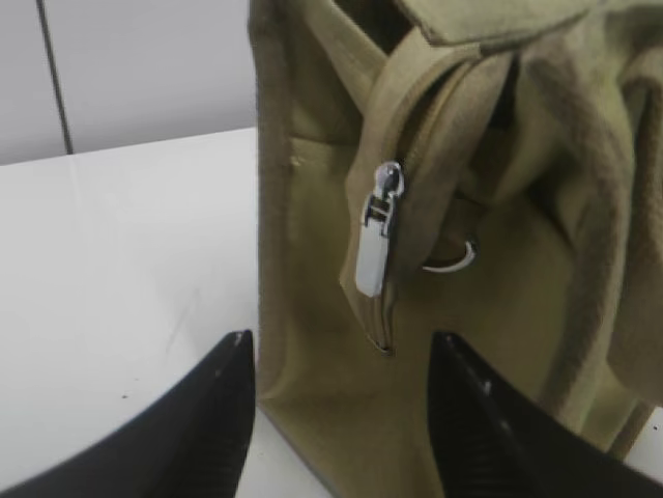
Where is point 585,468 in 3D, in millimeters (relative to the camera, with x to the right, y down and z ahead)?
(34, 31, 68)

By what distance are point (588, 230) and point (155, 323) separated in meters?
0.232

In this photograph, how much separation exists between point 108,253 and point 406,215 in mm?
246

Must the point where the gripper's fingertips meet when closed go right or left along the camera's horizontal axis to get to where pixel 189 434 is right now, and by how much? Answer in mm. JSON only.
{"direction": "left", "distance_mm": 23}

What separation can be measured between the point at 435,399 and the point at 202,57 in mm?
439

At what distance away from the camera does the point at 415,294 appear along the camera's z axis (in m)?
0.163

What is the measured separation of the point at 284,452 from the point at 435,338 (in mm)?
137

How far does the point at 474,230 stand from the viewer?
5.31 inches

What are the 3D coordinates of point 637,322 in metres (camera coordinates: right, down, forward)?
(0.087, 0.026, 0.147)

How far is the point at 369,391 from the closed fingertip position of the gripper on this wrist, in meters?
0.092

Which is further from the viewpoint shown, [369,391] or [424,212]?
[369,391]

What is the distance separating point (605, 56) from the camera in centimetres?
9.9

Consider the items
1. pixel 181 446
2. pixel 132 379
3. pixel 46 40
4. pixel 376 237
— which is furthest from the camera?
pixel 46 40

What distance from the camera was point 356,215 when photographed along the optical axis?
0.145 meters

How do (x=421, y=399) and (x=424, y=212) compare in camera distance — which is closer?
(x=424, y=212)

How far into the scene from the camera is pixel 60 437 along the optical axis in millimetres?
220

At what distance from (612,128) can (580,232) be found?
0.93 inches

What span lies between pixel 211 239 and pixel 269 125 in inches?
7.81

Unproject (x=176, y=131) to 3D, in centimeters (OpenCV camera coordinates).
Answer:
(-15.1, -9.8, 49.8)

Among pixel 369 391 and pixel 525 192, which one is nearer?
pixel 525 192

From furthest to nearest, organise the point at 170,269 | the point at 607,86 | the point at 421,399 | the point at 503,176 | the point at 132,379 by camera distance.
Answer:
the point at 170,269
the point at 132,379
the point at 421,399
the point at 503,176
the point at 607,86

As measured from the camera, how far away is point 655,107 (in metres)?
0.108

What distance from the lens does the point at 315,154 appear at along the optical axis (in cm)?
15.8

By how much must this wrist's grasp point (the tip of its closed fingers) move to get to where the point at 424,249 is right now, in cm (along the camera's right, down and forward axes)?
(2.3, -2.7, 1.9)

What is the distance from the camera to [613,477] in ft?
0.214

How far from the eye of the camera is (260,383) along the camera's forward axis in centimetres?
21.8

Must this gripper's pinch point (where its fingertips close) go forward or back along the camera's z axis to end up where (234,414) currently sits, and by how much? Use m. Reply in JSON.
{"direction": "back", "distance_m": 0.021}
